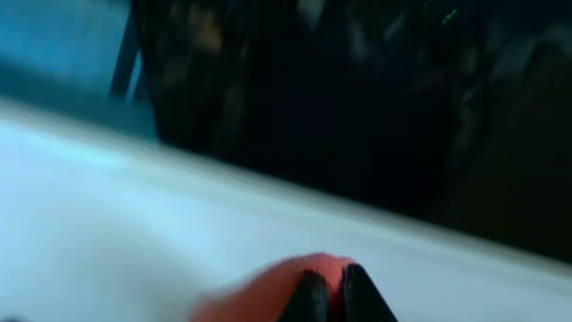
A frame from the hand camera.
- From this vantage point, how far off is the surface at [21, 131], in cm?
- Estimated at 54.1 centimetres.
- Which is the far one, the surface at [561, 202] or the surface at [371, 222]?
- The surface at [561, 202] is the more distant one.
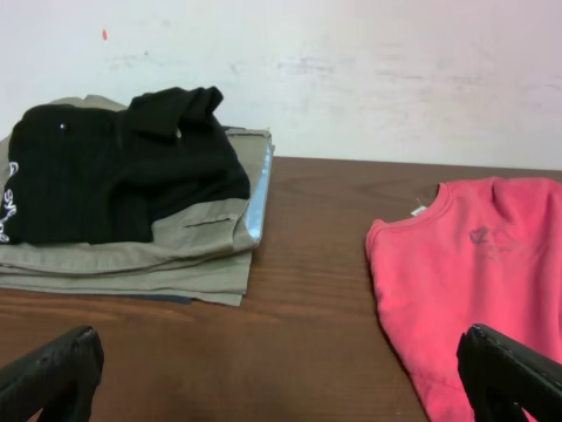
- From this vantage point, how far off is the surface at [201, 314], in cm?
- Estimated at 31.9 centimetres.
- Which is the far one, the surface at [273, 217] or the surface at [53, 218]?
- The surface at [273, 217] is the more distant one.
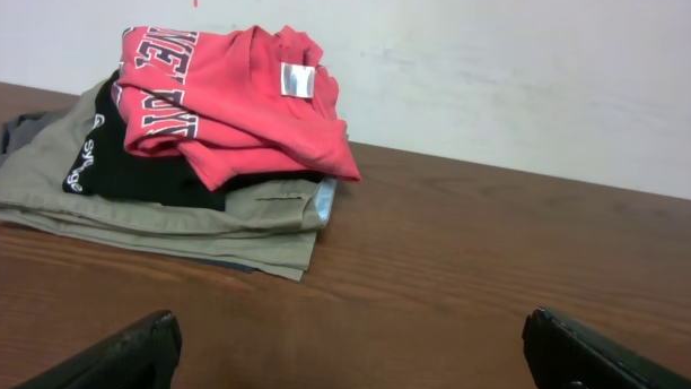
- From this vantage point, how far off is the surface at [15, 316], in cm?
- Estimated at 25.5 centimetres.
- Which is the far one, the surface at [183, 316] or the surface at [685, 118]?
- The surface at [685, 118] is the more distant one.
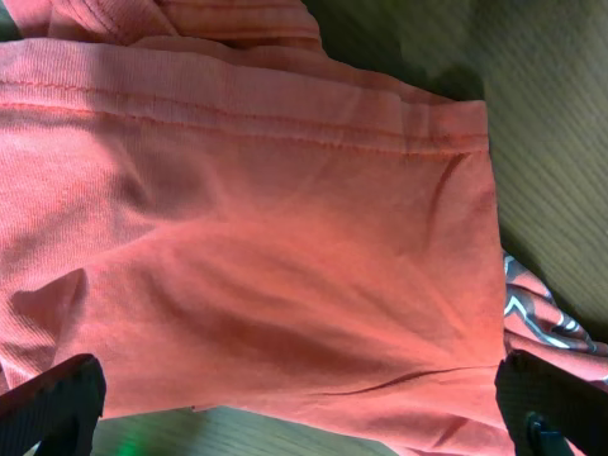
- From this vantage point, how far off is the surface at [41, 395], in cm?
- Estimated at 7.3 centimetres.
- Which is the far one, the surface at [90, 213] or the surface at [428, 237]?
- The surface at [428, 237] is the more distant one.
